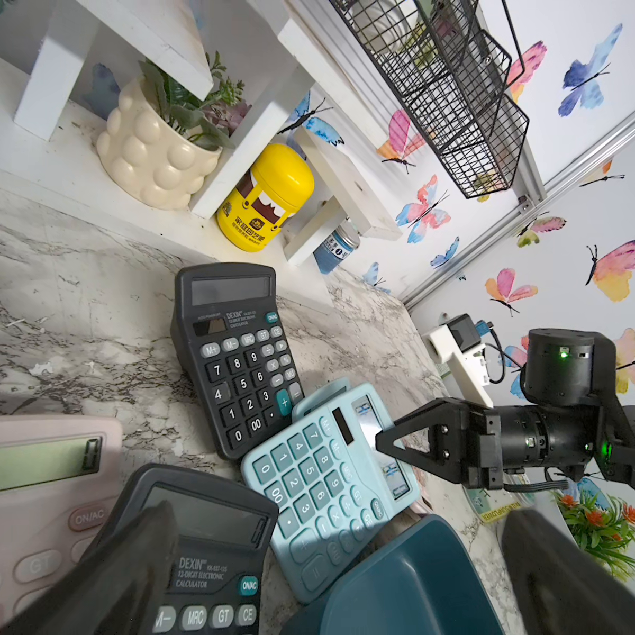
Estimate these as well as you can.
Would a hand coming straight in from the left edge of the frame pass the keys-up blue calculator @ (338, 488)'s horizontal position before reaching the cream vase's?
no
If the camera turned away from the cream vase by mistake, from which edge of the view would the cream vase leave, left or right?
left
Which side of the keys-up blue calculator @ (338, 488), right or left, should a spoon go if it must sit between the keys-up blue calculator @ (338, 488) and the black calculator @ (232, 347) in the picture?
left
